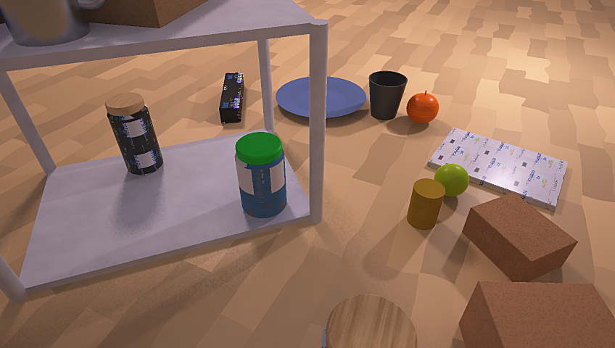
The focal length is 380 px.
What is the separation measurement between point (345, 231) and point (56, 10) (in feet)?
1.479

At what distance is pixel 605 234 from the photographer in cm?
58.6

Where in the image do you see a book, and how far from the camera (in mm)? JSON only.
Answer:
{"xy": [503, 167], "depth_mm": 703}

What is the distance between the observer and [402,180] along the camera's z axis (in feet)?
2.263

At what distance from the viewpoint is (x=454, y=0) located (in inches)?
65.30

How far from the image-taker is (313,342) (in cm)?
45.3

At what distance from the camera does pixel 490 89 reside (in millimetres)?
978

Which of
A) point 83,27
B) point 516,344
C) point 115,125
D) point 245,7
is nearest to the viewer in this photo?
point 516,344

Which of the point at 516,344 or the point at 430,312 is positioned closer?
the point at 516,344

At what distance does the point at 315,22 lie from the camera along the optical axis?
0.421 m

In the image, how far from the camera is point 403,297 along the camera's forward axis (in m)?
0.500

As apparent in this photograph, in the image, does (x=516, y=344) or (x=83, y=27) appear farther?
(x=83, y=27)

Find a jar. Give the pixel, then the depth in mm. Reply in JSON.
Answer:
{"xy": [261, 174], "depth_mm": 536}

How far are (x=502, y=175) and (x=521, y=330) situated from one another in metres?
0.375

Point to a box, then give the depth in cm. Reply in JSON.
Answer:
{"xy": [232, 98], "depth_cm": 86.4}

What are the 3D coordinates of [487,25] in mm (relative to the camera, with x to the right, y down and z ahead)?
(660, -543, 1384)

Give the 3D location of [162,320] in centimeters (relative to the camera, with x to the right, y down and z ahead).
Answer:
(-18.2, 18.5, 47.6)

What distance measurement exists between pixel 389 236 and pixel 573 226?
0.972ft

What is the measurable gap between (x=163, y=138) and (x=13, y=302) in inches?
15.83

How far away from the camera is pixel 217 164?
2.333ft
